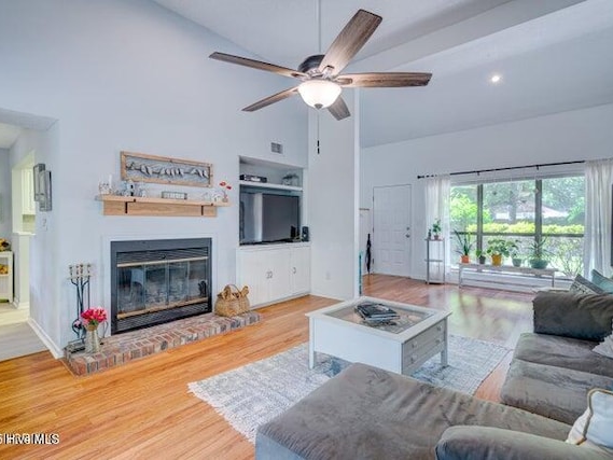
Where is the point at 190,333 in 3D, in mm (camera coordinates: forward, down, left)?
(3312, 1063, 1196)

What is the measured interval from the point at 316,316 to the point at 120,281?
2.16m

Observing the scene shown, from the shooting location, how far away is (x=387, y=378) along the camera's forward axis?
1607 millimetres

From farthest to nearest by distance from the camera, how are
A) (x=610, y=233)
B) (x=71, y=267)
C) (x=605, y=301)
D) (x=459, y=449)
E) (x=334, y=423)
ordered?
(x=610, y=233) > (x=71, y=267) > (x=605, y=301) > (x=334, y=423) > (x=459, y=449)

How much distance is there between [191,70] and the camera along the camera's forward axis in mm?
3890

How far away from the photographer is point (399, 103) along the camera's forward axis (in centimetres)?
576

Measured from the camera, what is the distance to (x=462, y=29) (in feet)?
11.8

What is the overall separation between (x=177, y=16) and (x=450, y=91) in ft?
13.4

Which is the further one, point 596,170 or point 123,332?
point 596,170

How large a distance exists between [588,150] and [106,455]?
22.4 feet

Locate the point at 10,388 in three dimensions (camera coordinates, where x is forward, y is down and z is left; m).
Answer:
(2.39, 1.18, 2.20)

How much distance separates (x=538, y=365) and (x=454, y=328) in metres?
2.06

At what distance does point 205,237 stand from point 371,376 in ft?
9.68

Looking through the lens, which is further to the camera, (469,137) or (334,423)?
(469,137)

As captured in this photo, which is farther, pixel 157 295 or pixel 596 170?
pixel 596 170

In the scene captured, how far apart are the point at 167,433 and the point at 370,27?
262cm

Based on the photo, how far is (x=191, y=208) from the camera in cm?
385

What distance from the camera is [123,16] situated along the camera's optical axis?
331 centimetres

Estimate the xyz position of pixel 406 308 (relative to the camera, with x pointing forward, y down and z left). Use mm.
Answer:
(2850, 693, -883)

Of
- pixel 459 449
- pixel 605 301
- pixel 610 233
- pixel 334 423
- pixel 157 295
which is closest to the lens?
pixel 459 449

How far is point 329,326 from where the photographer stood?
2499mm

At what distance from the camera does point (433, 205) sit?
6560 millimetres

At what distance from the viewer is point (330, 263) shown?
5088 mm
